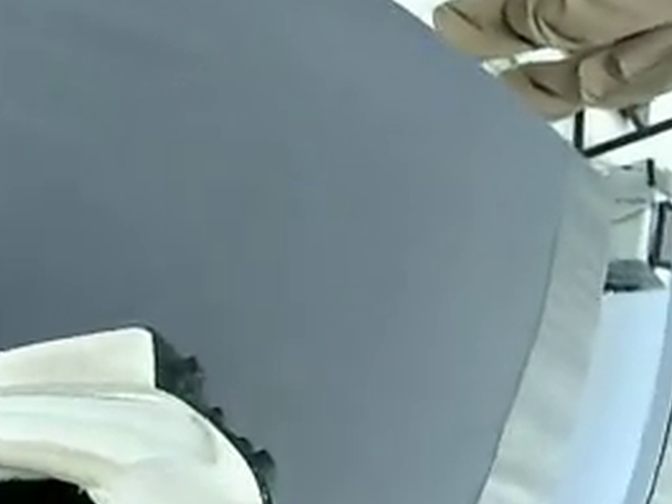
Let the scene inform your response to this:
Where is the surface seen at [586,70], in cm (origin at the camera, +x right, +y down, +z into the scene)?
(76.5, -55.4, 143.0)

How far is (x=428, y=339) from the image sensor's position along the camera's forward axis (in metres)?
0.55

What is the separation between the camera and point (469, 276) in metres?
0.59

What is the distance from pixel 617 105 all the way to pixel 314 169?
1335 millimetres

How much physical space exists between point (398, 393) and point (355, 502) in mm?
117

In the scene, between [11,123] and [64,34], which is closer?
[11,123]

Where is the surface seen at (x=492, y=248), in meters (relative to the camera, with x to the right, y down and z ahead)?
(0.185, -0.007, 0.615)

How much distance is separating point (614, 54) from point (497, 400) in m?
1.22

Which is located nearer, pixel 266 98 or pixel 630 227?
pixel 266 98

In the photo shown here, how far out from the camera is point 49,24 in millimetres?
428

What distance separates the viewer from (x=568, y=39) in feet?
4.45

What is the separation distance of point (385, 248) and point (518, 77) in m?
1.43

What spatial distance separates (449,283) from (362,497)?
241 millimetres

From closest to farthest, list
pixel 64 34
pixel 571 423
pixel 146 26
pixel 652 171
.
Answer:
pixel 64 34 < pixel 146 26 < pixel 571 423 < pixel 652 171

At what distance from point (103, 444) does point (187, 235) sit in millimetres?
386

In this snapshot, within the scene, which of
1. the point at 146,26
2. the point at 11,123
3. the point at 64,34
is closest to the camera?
the point at 11,123

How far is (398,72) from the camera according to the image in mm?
599

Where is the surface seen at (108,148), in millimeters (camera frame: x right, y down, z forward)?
(-195, -95, 436)

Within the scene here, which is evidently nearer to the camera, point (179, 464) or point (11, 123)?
point (179, 464)

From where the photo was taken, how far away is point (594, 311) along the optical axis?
0.69 meters

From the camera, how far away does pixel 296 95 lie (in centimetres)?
53.1

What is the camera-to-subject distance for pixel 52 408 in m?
0.08

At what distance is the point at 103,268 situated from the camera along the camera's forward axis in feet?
1.37
